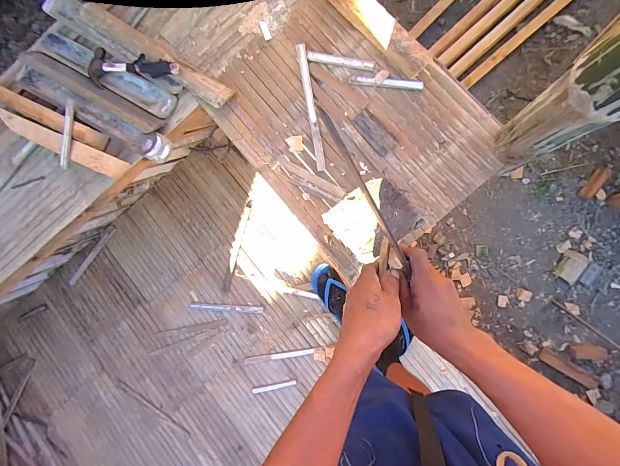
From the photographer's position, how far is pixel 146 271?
131.5 centimetres

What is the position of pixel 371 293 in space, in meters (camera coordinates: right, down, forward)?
(0.069, 0.067, 0.355)

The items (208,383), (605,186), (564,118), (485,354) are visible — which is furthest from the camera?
(605,186)

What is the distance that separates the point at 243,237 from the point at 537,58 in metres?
1.615

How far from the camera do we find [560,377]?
1.362 metres

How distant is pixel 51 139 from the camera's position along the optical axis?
2.902ft

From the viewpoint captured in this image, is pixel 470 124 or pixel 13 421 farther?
pixel 13 421

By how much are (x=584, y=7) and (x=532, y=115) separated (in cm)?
160.9

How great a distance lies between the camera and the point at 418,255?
387mm

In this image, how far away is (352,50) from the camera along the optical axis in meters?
0.788

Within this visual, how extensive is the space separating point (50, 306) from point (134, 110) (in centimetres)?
109.9

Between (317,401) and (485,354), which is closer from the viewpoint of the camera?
(317,401)

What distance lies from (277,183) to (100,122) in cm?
50.1

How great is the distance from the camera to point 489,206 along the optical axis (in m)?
1.442

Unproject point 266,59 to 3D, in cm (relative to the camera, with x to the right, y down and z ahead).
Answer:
(-11.2, -44.4, 81.6)

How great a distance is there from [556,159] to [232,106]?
1.449m

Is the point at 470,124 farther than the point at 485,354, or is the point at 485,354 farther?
the point at 470,124

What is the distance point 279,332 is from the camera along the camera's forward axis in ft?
4.059

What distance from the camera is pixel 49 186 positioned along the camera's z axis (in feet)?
3.027

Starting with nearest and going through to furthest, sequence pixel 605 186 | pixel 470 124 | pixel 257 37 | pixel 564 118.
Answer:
1. pixel 564 118
2. pixel 470 124
3. pixel 257 37
4. pixel 605 186

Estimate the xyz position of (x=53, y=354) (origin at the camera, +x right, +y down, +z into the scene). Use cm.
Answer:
(-110.3, 52.0, 136.7)

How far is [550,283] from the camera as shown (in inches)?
54.86

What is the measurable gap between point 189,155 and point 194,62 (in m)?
0.557
